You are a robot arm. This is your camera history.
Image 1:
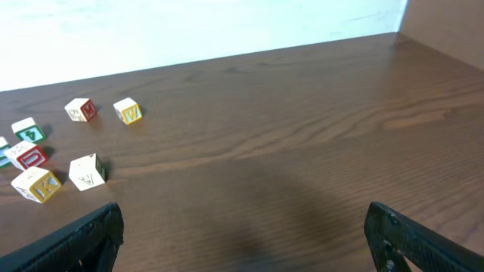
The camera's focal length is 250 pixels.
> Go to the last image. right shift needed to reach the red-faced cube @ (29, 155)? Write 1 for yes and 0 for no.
0
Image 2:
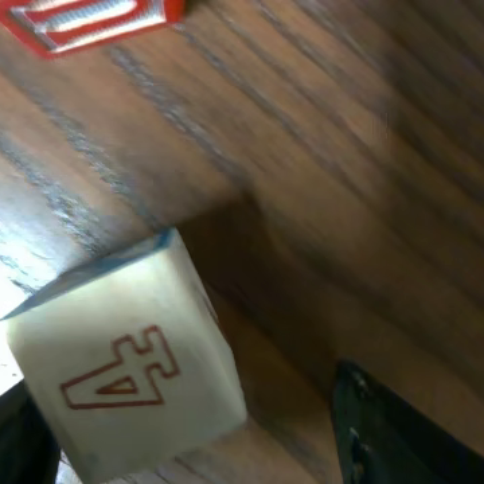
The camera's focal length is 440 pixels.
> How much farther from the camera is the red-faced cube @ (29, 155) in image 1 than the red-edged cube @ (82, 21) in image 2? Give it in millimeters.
261 mm
